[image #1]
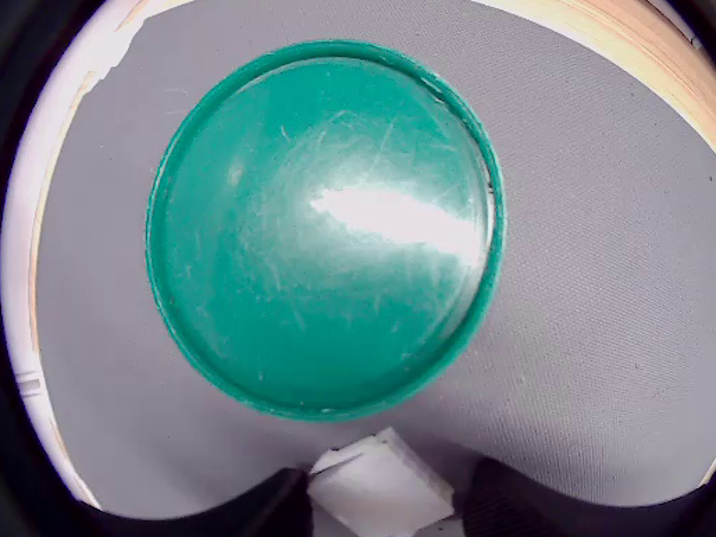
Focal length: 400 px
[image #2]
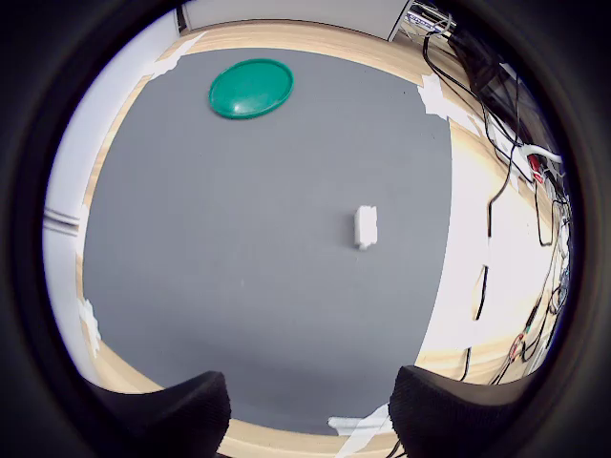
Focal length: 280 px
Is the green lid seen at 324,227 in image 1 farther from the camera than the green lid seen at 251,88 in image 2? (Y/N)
N
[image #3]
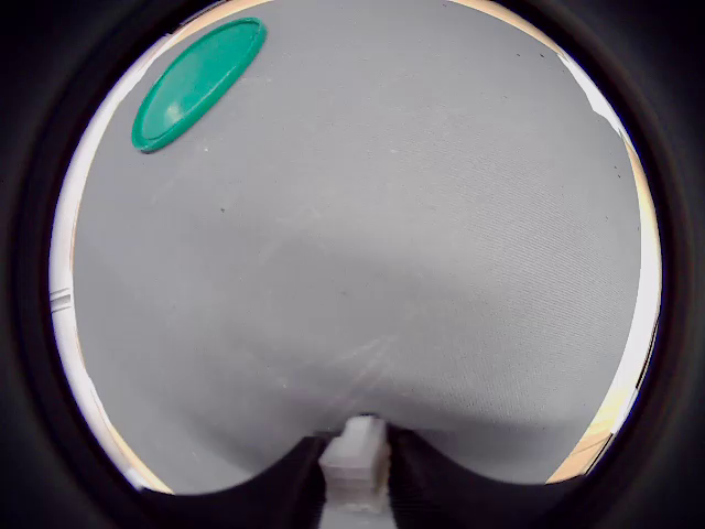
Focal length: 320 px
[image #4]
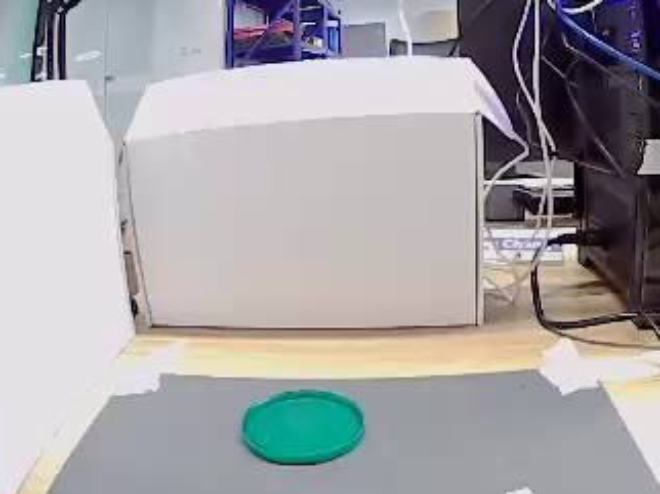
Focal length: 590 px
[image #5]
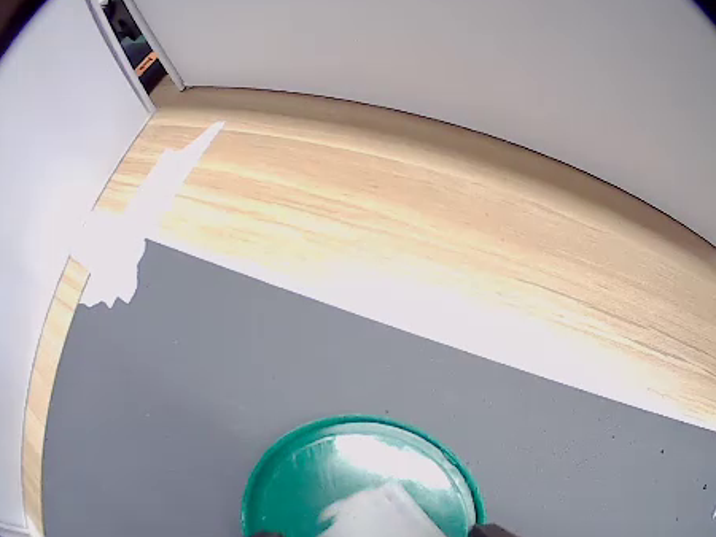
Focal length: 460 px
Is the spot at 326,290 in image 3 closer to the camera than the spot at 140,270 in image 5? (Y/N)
Y
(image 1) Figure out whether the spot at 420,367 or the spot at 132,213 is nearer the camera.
The spot at 420,367
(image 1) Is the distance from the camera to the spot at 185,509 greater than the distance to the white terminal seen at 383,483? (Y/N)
Y
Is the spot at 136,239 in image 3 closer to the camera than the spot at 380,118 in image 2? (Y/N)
Y
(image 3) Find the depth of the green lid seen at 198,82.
0.081 meters
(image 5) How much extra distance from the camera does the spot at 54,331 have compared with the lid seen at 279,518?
0.055 meters
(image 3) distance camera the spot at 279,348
0.080 meters
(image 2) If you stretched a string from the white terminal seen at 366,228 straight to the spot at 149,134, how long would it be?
0.234 meters
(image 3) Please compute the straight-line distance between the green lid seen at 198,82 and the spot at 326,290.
0.103 meters
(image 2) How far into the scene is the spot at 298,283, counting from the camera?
0.204 meters
